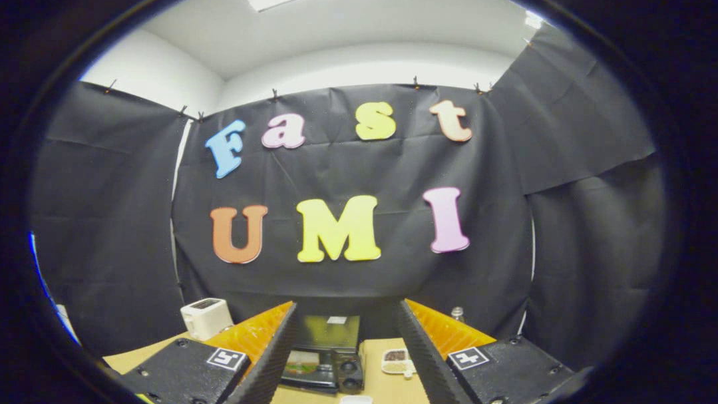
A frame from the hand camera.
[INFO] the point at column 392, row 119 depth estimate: 38.7 in
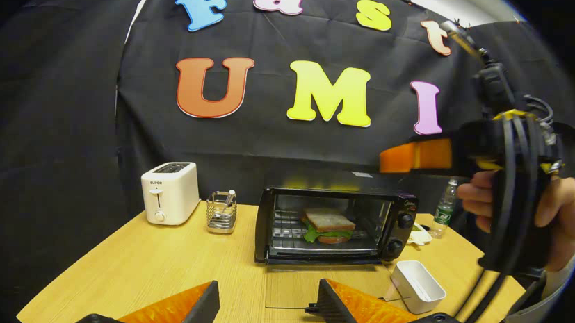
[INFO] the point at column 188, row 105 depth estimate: 29.8 in
